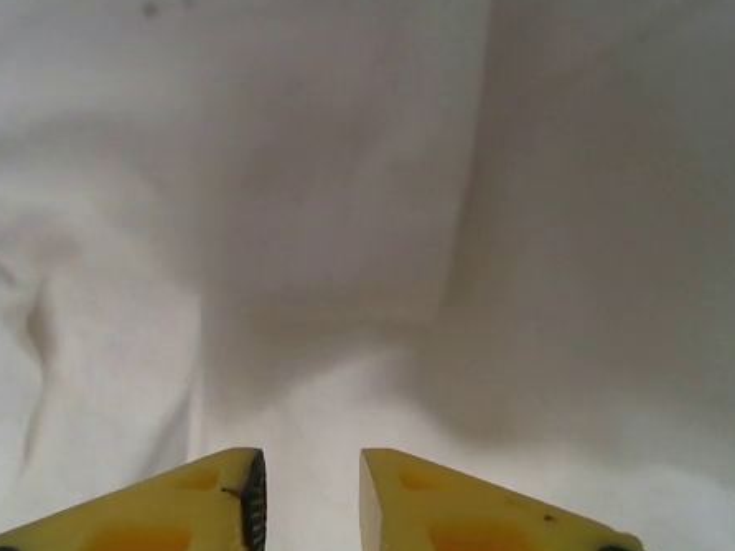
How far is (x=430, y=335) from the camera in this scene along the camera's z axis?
0.352ft

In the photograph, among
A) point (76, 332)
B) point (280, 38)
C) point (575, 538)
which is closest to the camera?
point (575, 538)

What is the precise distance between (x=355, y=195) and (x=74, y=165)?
55 mm

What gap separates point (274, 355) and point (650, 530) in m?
0.067

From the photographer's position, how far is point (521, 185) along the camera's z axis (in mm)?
96

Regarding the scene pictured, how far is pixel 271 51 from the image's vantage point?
99 millimetres

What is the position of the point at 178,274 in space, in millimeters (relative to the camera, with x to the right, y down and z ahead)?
(-35, 0, 117)

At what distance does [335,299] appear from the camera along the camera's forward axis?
11.0cm

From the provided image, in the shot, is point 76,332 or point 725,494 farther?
point 76,332

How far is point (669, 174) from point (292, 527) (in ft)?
0.300

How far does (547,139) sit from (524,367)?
0.116ft

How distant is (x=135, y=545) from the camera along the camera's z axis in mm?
72

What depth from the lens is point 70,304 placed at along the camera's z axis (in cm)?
12.6

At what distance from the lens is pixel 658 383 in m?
0.100

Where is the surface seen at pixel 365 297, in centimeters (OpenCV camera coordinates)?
(-0.1, 0.4, 10.8)

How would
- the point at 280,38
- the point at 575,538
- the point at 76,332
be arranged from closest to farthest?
the point at 575,538, the point at 280,38, the point at 76,332

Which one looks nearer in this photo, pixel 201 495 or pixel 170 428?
pixel 201 495

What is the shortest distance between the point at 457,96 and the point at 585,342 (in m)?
0.041

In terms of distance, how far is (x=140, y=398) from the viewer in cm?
12.9

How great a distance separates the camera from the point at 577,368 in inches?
4.05

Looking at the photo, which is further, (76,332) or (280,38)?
(76,332)

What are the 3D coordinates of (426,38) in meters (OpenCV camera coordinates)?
(0.008, -0.034, 0.093)
